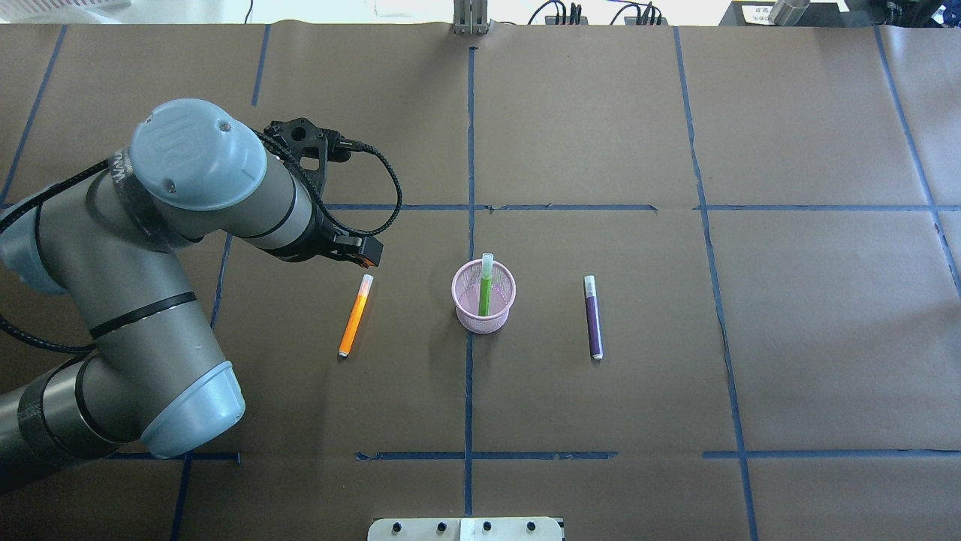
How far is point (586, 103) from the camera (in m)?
0.973
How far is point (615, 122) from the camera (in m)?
0.963
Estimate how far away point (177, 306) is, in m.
0.398
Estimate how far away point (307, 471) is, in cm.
74.4
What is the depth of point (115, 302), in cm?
37.4
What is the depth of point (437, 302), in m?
0.833
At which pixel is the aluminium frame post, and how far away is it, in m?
(470, 17), 0.992 m
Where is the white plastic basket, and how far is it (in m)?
(16, 11), 1.141 m
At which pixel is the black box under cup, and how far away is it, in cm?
(819, 13), 110.8 cm
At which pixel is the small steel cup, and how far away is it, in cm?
(784, 13), 107.7 cm
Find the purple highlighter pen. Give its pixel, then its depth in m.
(590, 282), 0.852 m
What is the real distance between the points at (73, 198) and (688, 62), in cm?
100.3
